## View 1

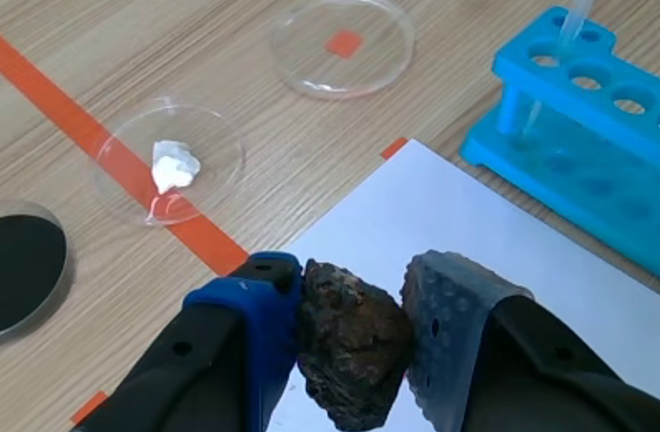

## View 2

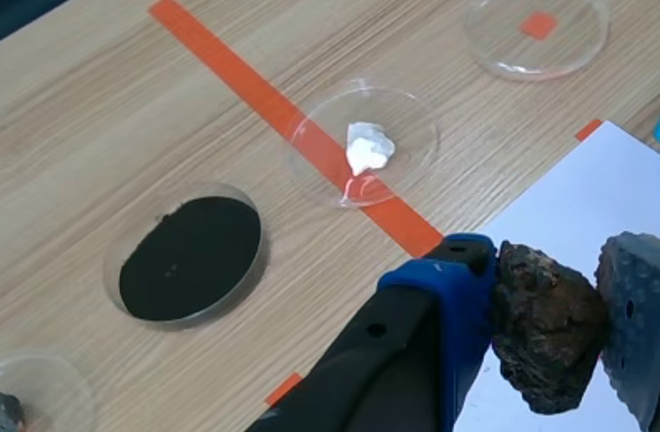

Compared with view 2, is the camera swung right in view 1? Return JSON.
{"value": "yes"}
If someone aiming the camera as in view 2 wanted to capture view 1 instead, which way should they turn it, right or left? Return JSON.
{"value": "right"}
